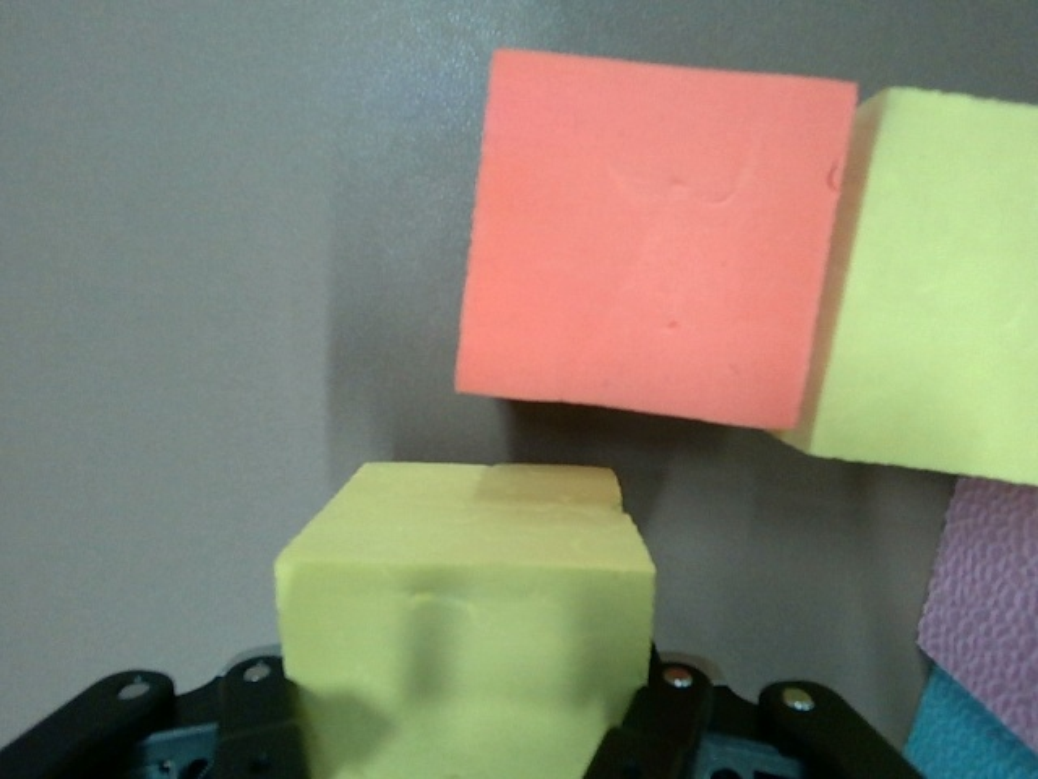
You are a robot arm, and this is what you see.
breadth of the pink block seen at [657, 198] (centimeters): 6
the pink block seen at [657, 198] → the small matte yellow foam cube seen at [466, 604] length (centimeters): 7
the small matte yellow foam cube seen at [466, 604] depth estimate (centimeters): 10
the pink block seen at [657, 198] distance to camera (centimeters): 11
